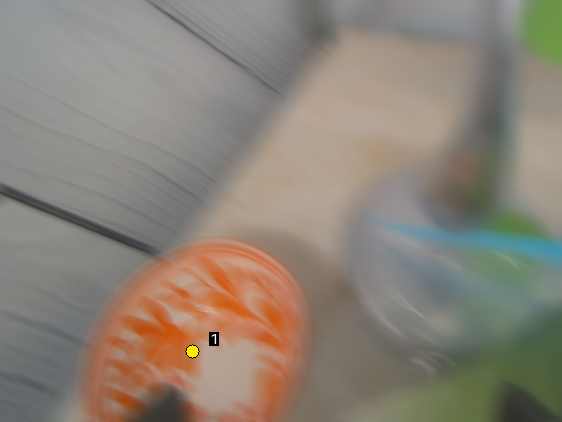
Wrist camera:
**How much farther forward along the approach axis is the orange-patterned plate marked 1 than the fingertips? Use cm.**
9.5 cm

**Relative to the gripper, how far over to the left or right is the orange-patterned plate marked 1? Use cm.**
Left 8.4 cm

